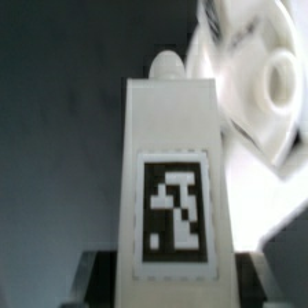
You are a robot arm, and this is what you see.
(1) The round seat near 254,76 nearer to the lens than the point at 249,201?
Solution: No.
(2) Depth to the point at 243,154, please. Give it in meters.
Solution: 0.133 meters.
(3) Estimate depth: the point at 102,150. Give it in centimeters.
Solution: 22.3 centimeters.
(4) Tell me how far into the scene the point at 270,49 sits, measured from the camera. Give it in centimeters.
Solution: 21.0 centimeters.
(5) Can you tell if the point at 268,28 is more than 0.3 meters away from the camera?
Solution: No.
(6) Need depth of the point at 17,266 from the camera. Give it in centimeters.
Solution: 23.0 centimeters.
